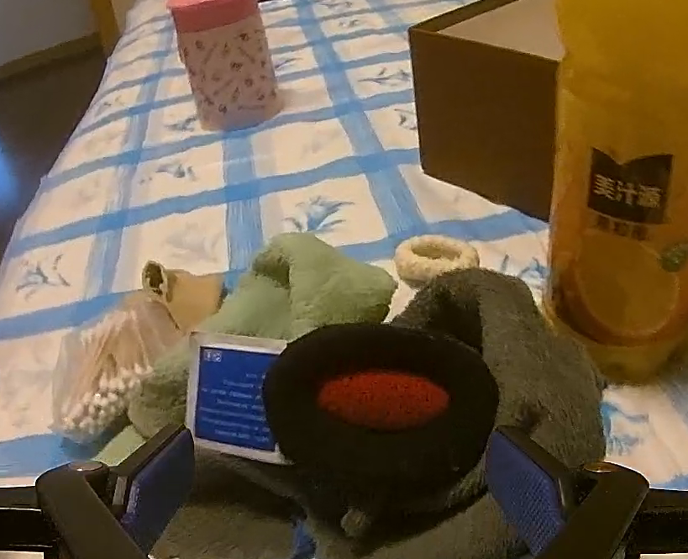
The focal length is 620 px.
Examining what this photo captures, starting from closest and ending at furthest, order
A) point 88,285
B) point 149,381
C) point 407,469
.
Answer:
point 407,469
point 149,381
point 88,285

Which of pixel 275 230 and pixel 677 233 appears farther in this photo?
pixel 275 230

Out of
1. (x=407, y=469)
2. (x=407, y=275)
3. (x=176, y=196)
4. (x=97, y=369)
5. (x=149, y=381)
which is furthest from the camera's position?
(x=176, y=196)

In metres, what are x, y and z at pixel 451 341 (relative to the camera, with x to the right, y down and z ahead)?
(0.041, 0.024, 0.239)

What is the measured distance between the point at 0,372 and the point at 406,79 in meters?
0.486

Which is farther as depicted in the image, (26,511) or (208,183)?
(208,183)

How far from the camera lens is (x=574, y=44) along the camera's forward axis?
24.1 centimetres

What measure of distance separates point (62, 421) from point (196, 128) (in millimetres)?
393

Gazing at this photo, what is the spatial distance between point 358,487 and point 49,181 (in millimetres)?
504

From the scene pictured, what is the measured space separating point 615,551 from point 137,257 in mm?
432

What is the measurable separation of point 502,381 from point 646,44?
14.3 centimetres

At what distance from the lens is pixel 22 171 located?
1943 millimetres

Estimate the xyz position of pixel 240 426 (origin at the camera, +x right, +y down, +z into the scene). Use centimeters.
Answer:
(-4.3, 6.1, 25.4)

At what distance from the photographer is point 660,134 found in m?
0.226

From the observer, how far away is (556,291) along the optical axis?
31.2cm

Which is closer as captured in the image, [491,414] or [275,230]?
[491,414]

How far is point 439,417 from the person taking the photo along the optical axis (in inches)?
9.26

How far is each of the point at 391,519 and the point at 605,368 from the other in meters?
0.143

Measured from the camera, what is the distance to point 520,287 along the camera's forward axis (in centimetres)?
27.3

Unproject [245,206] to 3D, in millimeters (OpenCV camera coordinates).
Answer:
(-77, -57, 487)

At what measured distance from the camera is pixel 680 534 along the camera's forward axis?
0.080 meters

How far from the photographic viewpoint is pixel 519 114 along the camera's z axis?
1.258 feet

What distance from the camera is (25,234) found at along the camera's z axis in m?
0.515
